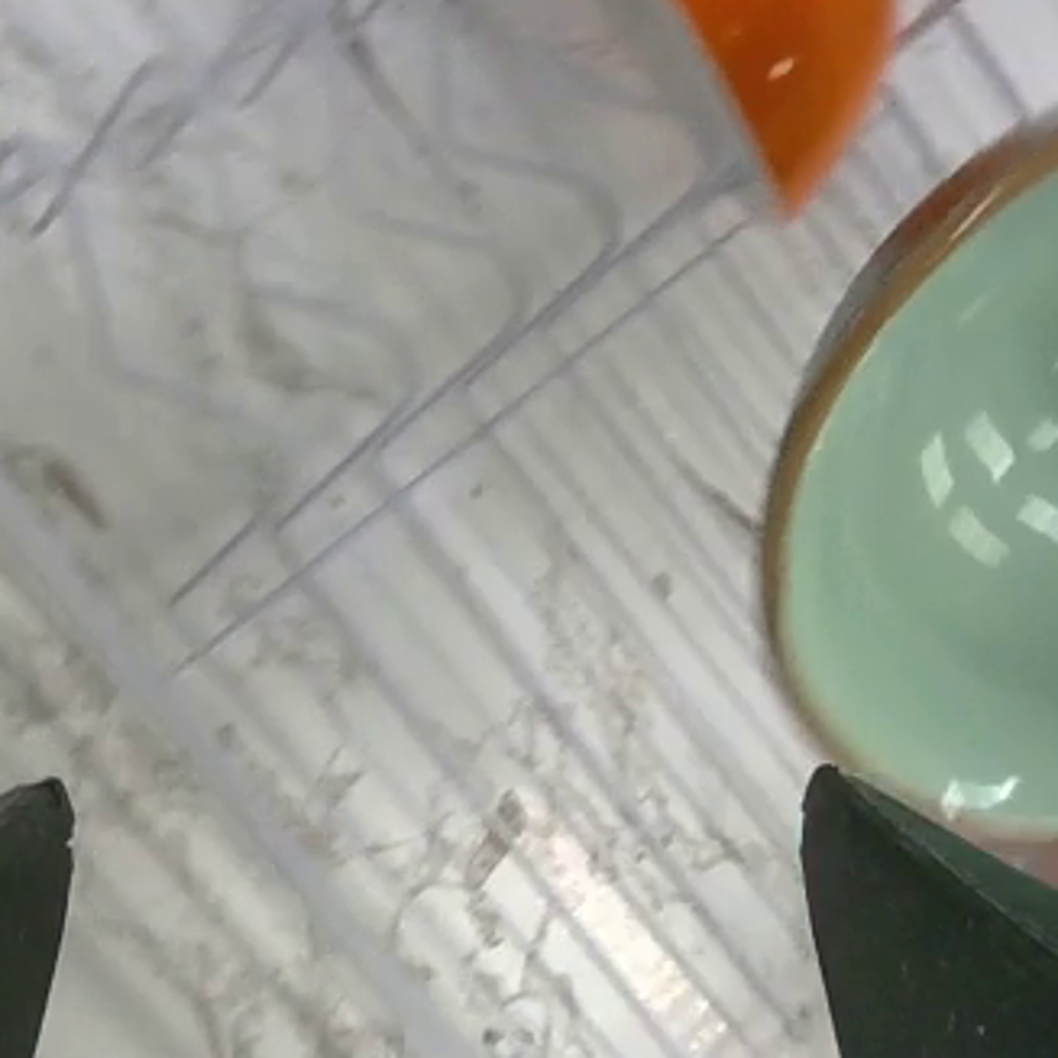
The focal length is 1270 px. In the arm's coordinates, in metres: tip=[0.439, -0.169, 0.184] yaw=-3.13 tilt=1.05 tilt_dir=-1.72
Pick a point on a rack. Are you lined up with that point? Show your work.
Rack: at (289, 241)
Spot straight below the gripper: (251, 824)
Error right in the image: about 0.007 m
Error up in the image: about 0.151 m
Image right, in the arm's axes = (cos(yaw), sin(yaw)) = (cos(-3.13), sin(-3.13)) = (-1.000, -0.012)
Image up, in the arm's axes = (-sin(yaw), cos(yaw)) = (0.012, -1.000)
Move = error right * image right + error up * image up = 0.007 * (-1.000, -0.012) + 0.151 * (0.012, -1.000) = (-0.005, -0.151) m
New position = tip + move = (0.439, -0.169) + (-0.005, -0.151) = (0.434, -0.320) m
Distance to move = sqrt((-0.005)^2 + (-0.151)^2) = 0.151 m
Lined up (within 0.02 m)? 0.151 >= 0.02, so no
